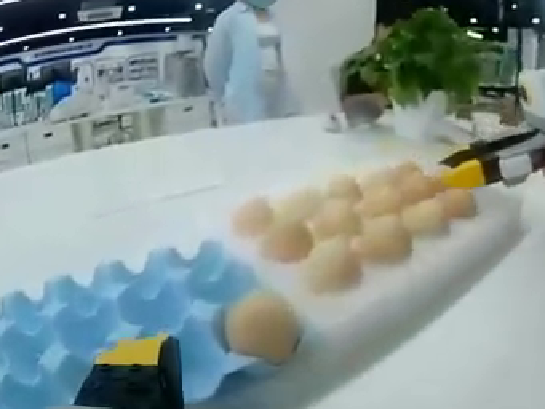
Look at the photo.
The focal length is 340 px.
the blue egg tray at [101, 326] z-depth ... 18.4 centimeters
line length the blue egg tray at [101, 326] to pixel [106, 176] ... 53.8 centimeters
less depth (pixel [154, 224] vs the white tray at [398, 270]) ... The white tray at [398, 270]
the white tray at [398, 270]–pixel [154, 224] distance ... 30.1 centimeters
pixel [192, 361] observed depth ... 16.7 centimeters
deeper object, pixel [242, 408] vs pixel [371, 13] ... Pixel [371, 13]
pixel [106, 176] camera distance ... 64.9 centimeters
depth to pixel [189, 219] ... 41.0 centimeters
